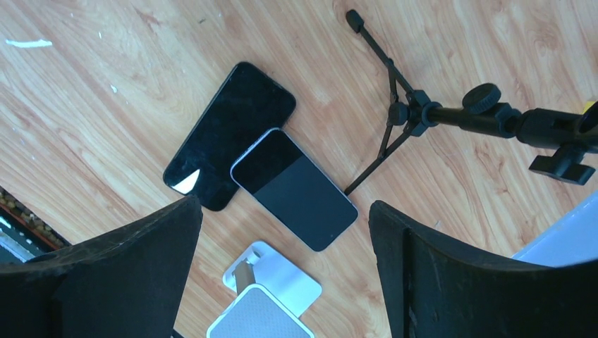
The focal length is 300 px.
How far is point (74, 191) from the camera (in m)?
0.29
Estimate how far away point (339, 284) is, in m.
0.38
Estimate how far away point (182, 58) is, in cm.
28.4
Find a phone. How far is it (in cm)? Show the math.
Pixel: (275, 172)
Edge pixels: (272, 213), (318, 167)
Size in pixels = sqrt((318 - 272)^2 + (213 - 167)^2) = 65 px
Physical size ≈ 6.9 cm
Distance = focal length * physical size / size in pixels = 300 * 6.9 / 65 = 31.8 cm
